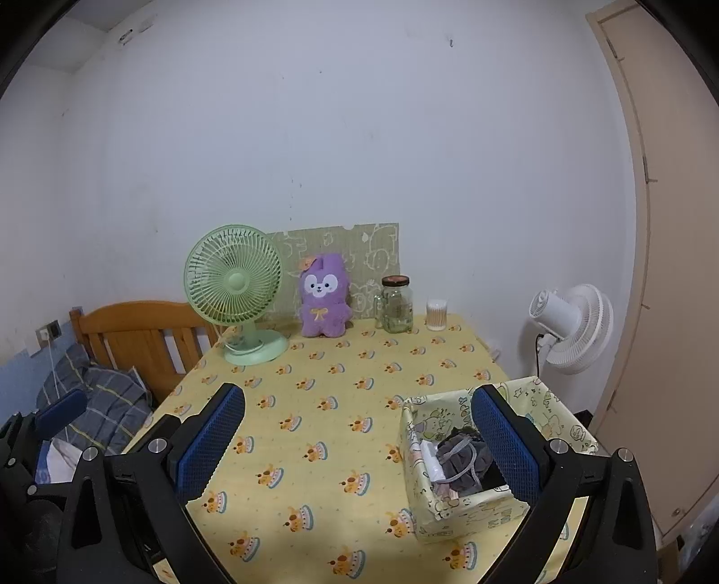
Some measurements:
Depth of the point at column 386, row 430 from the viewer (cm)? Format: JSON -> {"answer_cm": 39.3}
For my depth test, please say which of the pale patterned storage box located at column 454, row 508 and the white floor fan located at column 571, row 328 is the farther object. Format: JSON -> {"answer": "white floor fan"}
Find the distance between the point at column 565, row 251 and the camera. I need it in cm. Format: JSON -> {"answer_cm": 75.0}
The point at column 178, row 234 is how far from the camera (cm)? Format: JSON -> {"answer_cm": 73.8}
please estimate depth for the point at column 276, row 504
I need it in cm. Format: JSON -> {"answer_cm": 26.9}
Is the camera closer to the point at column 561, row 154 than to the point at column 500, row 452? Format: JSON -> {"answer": false}
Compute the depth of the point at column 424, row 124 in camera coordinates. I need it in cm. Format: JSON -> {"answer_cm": 64.7}
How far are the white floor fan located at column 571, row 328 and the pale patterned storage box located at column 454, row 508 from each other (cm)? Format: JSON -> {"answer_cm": 72.0}
